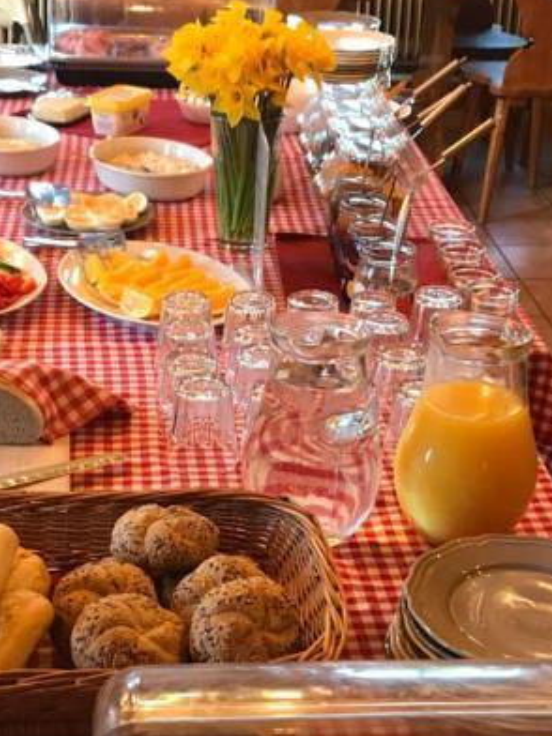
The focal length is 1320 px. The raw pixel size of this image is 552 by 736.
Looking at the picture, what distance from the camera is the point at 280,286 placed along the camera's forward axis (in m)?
2.09

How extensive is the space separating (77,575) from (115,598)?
66 millimetres

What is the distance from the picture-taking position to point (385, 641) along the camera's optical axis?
4.21ft

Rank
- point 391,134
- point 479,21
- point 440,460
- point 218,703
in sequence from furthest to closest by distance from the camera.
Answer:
point 479,21, point 391,134, point 440,460, point 218,703

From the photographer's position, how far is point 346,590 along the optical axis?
4.47 feet

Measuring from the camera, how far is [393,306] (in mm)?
1819

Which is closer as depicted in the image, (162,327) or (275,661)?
(275,661)

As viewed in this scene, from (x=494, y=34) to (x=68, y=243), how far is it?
3.73 m

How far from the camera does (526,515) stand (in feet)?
5.02

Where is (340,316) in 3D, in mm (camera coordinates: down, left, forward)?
(-65, -82, 1706)

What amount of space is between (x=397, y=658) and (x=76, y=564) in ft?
1.06

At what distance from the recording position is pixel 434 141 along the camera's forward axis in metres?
5.18

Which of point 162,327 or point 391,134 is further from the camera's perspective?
point 391,134

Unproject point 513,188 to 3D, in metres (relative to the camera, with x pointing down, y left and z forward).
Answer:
(-0.68, -0.91, 5.16)

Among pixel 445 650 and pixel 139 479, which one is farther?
pixel 139 479

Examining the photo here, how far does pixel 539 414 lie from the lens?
192 cm

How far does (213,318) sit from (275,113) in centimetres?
39

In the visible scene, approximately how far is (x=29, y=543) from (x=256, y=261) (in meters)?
0.87

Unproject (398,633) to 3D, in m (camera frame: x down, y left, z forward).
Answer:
(0.25, -0.11, 1.22)

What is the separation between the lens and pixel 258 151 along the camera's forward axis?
7.09 ft

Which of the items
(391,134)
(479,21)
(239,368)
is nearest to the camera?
(239,368)

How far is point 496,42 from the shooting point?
5.35 metres

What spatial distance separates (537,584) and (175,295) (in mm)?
668
